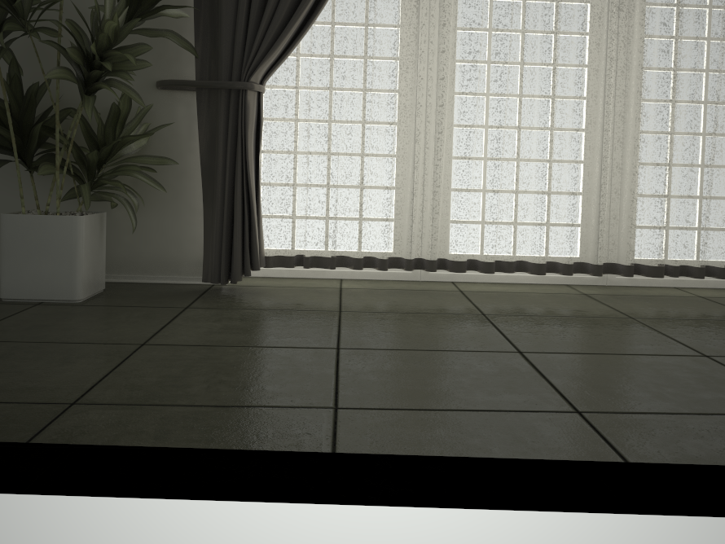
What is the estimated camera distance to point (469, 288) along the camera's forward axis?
362 cm

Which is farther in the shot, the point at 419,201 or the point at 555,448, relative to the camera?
the point at 419,201

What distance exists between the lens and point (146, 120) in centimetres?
343

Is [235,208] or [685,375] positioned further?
[235,208]

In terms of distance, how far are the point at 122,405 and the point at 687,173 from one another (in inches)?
113

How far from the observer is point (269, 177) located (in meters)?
3.39

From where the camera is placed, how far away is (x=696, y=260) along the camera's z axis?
11.5ft

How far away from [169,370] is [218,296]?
1.19 meters

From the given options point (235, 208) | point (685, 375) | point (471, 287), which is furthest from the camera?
point (471, 287)

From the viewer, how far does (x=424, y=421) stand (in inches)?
66.0

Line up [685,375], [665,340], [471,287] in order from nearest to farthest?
[685,375] < [665,340] < [471,287]

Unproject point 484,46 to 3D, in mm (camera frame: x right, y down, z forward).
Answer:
(593, -1098, 3410)

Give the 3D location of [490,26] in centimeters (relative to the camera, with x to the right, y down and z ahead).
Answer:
(62, -118, 336)

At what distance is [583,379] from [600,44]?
2.04 metres

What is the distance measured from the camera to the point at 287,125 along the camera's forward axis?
11.2 ft

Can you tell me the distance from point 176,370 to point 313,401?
1.51 feet

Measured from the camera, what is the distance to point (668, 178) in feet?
11.2

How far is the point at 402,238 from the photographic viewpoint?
3.53 meters

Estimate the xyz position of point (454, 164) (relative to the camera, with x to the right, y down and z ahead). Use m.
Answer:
(0.44, -0.52, 3.43)

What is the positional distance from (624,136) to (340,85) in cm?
142

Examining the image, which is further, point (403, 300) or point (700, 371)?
point (403, 300)

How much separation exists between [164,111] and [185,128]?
0.13 meters

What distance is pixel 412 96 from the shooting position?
342 cm
